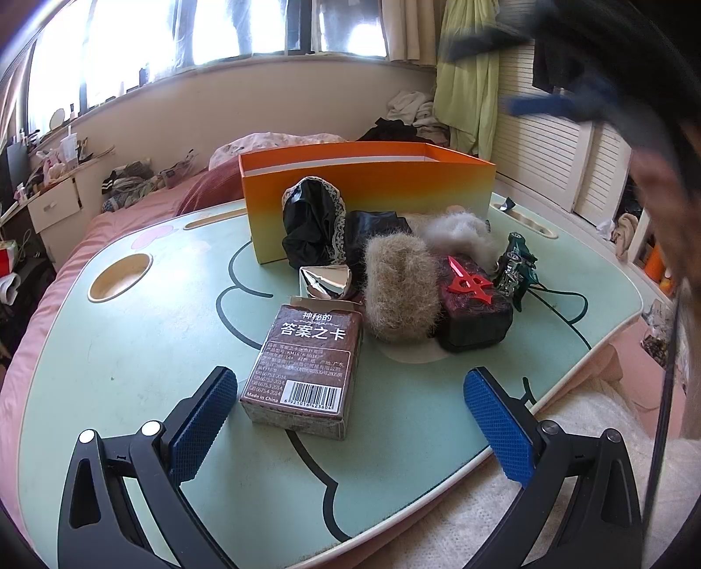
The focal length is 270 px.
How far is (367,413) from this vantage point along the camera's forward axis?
106mm

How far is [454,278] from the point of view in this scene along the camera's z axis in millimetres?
132

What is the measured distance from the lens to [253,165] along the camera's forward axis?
0.248 metres

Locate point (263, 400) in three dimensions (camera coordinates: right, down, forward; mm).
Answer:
(-31, 39, 89)

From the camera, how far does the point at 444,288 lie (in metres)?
0.127

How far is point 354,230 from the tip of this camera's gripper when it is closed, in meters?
0.078

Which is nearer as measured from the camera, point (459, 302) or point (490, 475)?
point (490, 475)

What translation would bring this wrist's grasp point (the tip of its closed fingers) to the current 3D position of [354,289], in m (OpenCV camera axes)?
(0.003, -0.037, 0.008)

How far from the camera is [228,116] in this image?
1.037 metres

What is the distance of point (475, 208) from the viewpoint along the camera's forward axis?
0.234 m

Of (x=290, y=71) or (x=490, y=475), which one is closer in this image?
(x=490, y=475)

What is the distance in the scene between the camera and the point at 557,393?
0.105 metres

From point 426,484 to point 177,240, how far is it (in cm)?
29.0

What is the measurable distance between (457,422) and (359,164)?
6.56 inches

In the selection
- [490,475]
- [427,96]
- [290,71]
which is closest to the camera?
[490,475]

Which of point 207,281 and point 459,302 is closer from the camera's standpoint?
point 459,302

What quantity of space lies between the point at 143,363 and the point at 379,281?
13.9 cm

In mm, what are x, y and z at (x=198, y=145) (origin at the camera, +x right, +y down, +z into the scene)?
(-770, -759, 1075)

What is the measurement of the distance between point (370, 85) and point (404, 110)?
229 millimetres

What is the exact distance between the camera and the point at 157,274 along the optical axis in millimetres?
189

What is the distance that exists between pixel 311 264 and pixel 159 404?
4.76 inches

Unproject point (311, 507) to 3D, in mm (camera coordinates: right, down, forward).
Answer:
(-13, 76, 73)

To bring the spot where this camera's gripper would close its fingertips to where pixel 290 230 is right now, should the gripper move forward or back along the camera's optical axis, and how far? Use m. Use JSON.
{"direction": "forward", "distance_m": 0.029}

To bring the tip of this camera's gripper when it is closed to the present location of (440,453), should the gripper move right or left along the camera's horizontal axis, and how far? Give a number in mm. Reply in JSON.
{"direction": "right", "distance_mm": 37}

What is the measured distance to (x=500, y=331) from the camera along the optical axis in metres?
0.123

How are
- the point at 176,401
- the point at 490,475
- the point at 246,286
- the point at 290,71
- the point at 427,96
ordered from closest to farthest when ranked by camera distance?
the point at 490,475, the point at 176,401, the point at 246,286, the point at 290,71, the point at 427,96

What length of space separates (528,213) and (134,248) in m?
0.502
